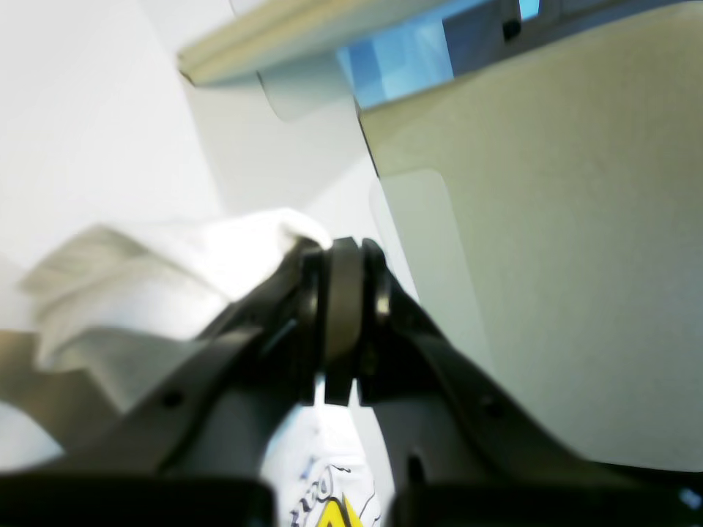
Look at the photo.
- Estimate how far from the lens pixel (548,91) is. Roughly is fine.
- Approximately 50 cm.
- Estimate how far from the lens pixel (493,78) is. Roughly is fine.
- Approximately 52 cm.
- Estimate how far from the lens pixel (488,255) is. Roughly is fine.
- Approximately 61 cm.
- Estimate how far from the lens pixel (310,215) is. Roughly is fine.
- Approximately 47 cm.
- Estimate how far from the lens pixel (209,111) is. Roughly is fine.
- Approximately 35 cm.
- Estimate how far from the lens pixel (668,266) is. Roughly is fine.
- Approximately 51 cm.
